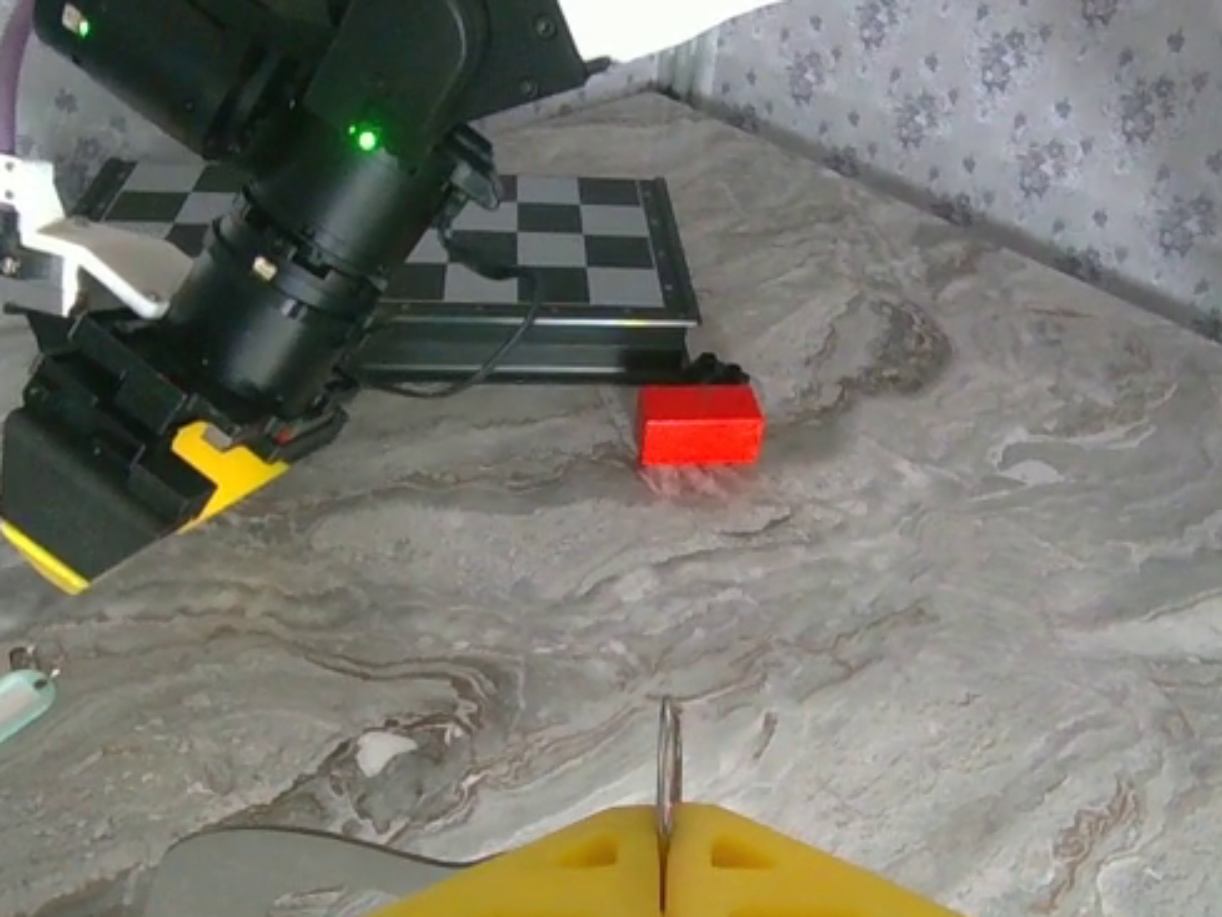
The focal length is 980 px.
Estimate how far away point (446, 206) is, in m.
0.303
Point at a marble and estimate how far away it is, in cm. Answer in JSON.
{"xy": [1050, 625], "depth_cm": 44.4}
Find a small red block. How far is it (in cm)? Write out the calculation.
Pixel: (690, 426)
Edge pixels: (640, 426), (763, 426)
Span in the image = 763 − 640 = 123 px
Physical span ≈ 6.2 cm
Distance = focal length × physical span ÷ span in the image = 980 × 6.2 ÷ 123 = 49.4 cm
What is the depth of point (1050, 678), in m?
0.421
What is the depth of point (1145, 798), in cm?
38.1
